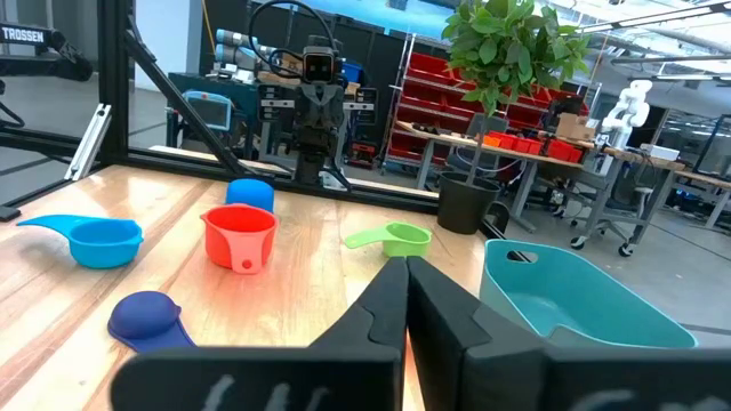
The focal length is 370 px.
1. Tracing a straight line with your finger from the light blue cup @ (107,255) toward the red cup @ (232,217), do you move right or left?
Right.
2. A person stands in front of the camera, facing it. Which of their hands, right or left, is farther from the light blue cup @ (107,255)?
Left.
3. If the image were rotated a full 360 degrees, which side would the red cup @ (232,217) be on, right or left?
Left.
